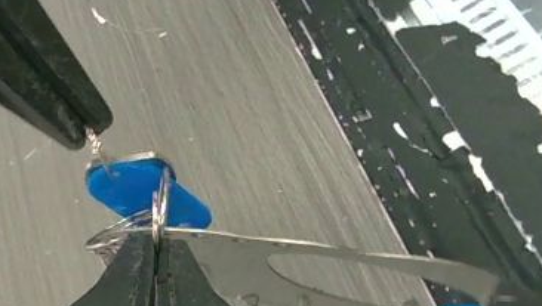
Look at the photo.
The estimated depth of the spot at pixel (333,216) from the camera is 44 cm.
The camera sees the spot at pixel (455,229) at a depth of 40 cm.
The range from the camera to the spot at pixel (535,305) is 37 cm.
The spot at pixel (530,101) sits 41 cm from the camera.
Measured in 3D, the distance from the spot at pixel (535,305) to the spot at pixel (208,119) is 26 cm.
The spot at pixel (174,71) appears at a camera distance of 54 cm.
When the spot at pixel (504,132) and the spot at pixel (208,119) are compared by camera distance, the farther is the spot at pixel (208,119).
